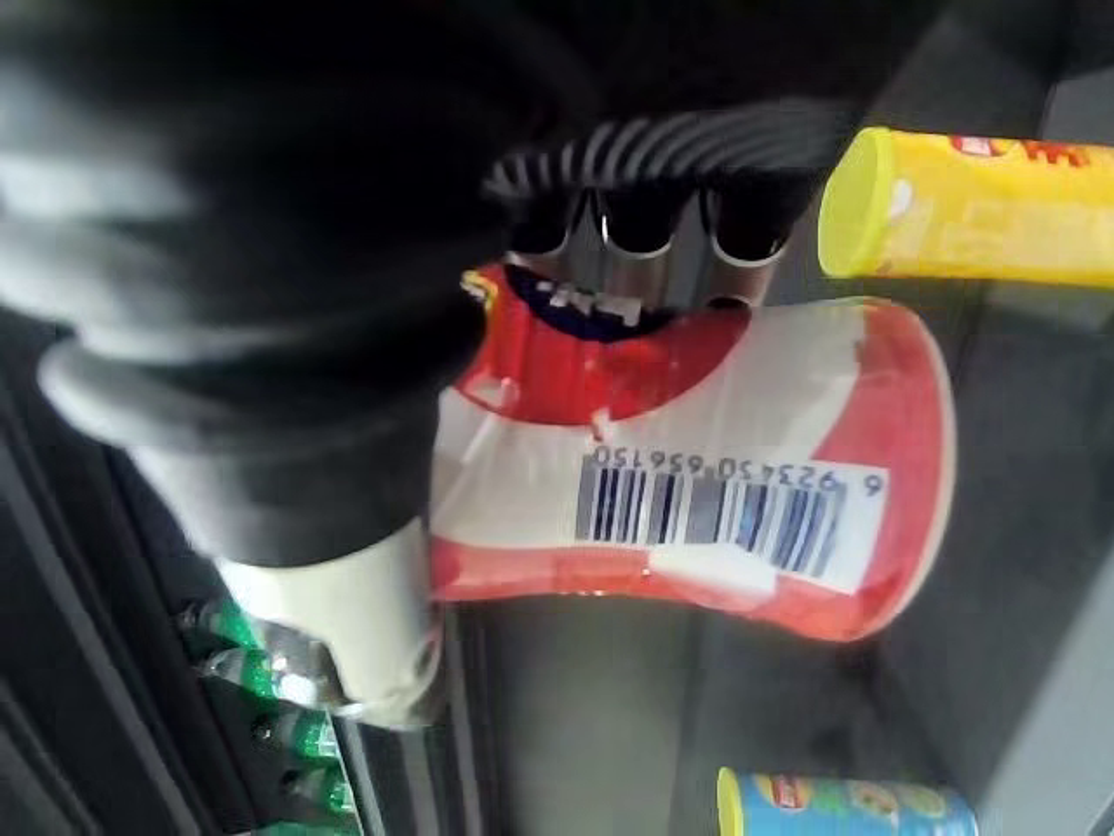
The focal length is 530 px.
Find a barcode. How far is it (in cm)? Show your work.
Location: (629, 505)
Edges: (577, 513), (840, 522)
Size in pixels = sqrt((840 - 577)^2 + (522 - 513)^2) = 263 px
Real size: about 4.1 cm
Distance = focal length * real size / size in pixels = 530 * 4.1 / 263 = 8.3 cm
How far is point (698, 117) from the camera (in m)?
0.064
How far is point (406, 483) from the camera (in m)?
0.071
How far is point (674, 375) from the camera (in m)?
0.090
